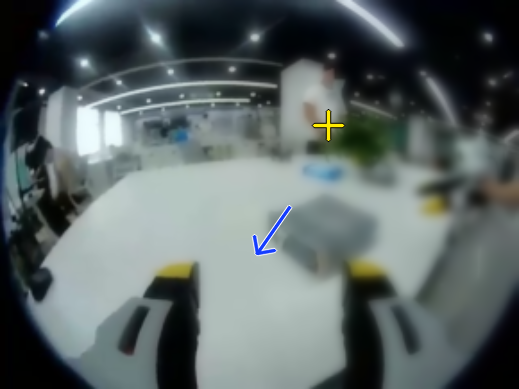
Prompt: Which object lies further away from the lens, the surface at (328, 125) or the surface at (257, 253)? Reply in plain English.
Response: Between the surface at (328, 125) and the surface at (257, 253), the more distant from the lens is the surface at (328, 125).

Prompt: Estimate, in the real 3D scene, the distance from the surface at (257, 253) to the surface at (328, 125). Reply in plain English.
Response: In the real scene, the surface at (257, 253) and the surface at (328, 125) are separated by 1760 mm, point to point.

